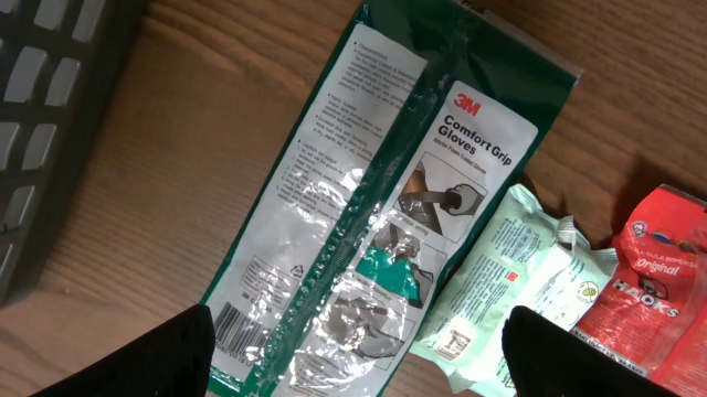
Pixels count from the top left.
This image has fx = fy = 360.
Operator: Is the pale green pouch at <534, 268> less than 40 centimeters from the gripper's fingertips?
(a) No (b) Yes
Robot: b
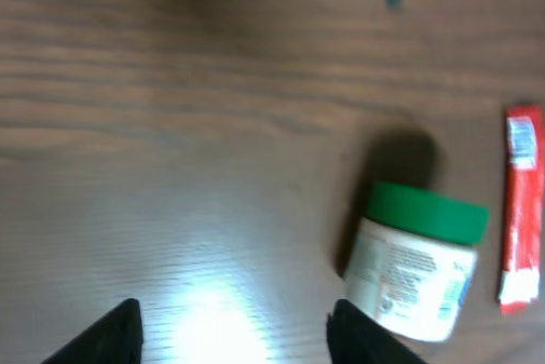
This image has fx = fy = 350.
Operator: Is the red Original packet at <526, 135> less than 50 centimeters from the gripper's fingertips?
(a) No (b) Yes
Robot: b
